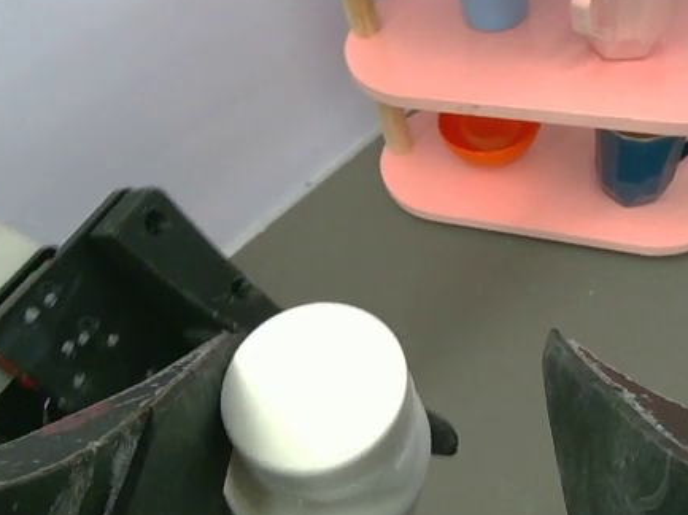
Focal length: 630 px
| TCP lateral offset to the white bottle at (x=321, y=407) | left 0.5 inches |
